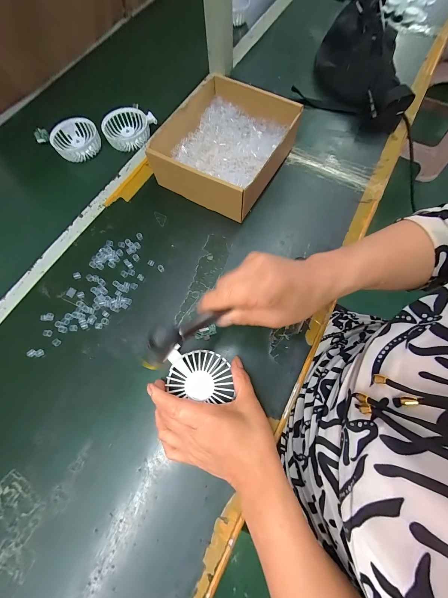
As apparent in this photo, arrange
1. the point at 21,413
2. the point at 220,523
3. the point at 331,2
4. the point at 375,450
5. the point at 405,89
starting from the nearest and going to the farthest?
the point at 375,450, the point at 220,523, the point at 21,413, the point at 405,89, the point at 331,2

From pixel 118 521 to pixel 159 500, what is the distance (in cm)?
4.8

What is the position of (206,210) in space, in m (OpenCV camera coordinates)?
(-0.030, -0.149, 0.405)

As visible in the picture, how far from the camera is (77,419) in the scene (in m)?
0.297

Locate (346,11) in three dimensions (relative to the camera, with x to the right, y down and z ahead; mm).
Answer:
(231, -542, 449)

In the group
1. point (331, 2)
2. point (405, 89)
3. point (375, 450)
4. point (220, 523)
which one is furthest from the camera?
point (331, 2)

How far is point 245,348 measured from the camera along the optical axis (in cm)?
32.5

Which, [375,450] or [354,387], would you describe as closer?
[375,450]

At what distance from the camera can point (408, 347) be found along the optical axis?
233mm

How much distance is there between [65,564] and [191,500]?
0.463 feet

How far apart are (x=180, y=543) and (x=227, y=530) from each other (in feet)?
0.170

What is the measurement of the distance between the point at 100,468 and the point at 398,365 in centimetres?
34.5

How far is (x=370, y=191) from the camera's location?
0.406 m

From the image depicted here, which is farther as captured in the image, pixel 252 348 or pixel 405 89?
pixel 405 89

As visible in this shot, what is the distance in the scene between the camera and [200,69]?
20.92 inches

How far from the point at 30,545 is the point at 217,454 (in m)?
0.230

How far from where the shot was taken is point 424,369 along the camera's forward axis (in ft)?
0.714

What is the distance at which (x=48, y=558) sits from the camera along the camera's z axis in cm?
25.2

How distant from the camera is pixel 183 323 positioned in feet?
1.102

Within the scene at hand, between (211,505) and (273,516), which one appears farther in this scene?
(211,505)

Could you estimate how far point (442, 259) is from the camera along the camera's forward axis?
10.15 inches

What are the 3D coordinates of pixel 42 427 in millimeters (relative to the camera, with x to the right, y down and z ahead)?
(-224, 158, 295)

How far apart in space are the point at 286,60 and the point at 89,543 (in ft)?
2.966
